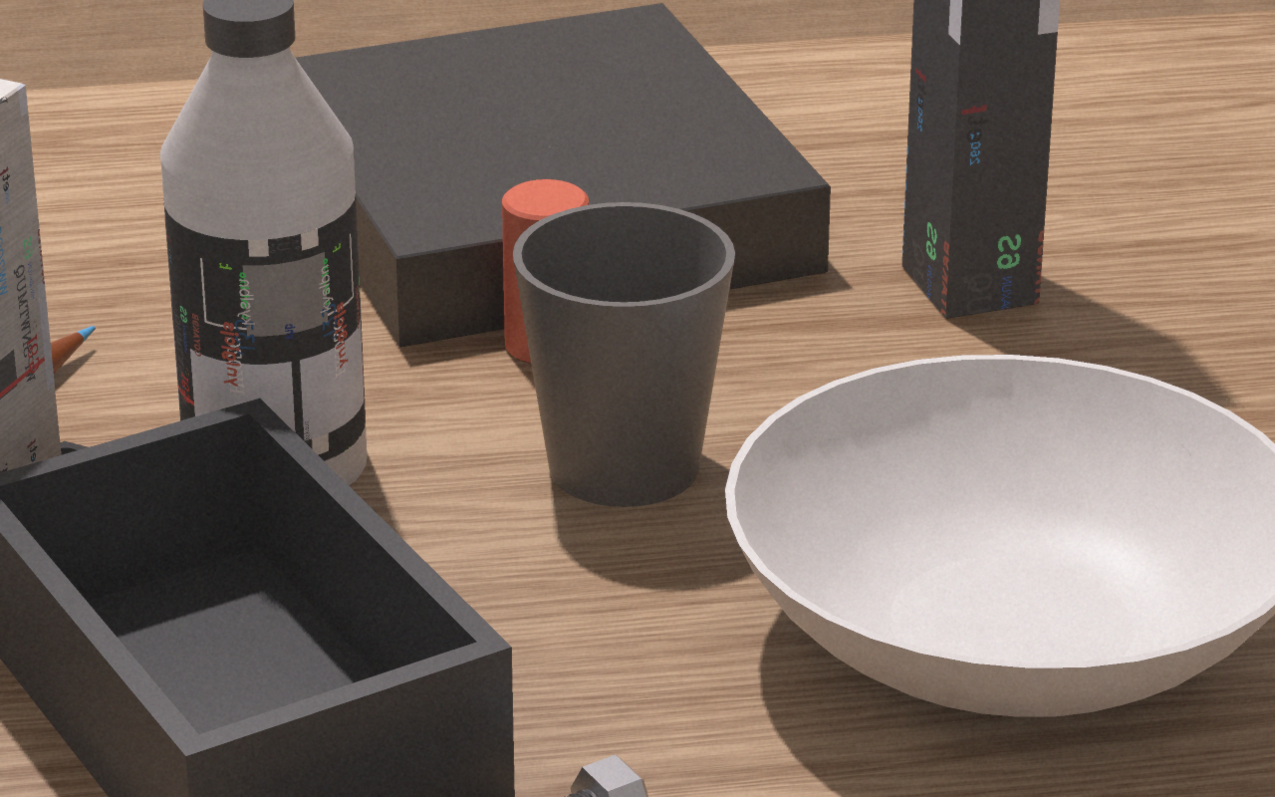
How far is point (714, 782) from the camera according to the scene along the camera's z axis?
3.527 feet

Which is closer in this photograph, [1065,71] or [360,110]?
[360,110]

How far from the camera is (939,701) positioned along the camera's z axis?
1.08 metres

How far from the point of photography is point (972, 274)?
1.32 m

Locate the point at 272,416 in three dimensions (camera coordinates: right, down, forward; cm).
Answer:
(-12.2, 0.6, 115.6)

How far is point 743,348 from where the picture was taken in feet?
4.30

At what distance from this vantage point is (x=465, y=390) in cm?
128.4

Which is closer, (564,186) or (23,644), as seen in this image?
(23,644)

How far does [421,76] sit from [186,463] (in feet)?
1.05

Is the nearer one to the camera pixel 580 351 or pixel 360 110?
pixel 580 351

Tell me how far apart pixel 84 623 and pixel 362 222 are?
0.32 meters

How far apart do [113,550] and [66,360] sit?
15.6cm

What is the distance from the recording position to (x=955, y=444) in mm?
1199

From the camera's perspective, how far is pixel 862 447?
46.78 inches

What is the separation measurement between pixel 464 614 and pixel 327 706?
0.06 metres

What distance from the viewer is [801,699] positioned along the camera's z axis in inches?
43.83

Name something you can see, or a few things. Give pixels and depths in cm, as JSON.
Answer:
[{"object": "cup", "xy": [624, 355], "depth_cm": 117.3}, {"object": "bottle", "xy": [265, 238], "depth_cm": 115.9}]

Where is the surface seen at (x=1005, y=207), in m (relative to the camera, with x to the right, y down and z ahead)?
(0.139, -0.072, 1.313)
